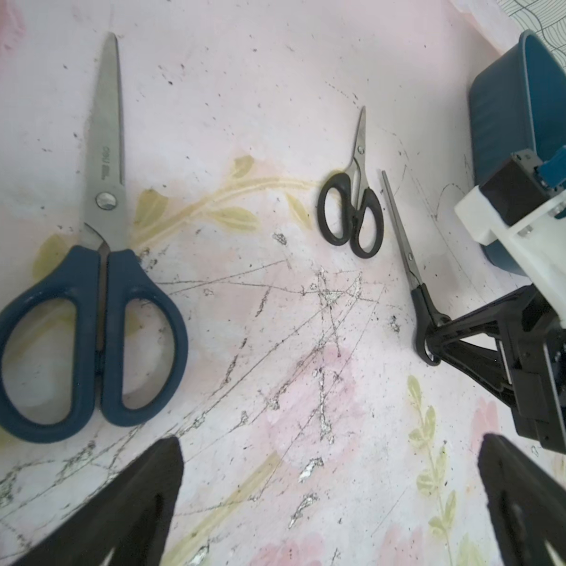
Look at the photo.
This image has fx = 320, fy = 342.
From the viewpoint of this photo, the dark blue-handled scissors at (73, 281) are 126 millimetres away.
Compared with the fingertips, the dark blue-handled scissors at (73, 281) sit off to the side by 102 millimetres to the left.
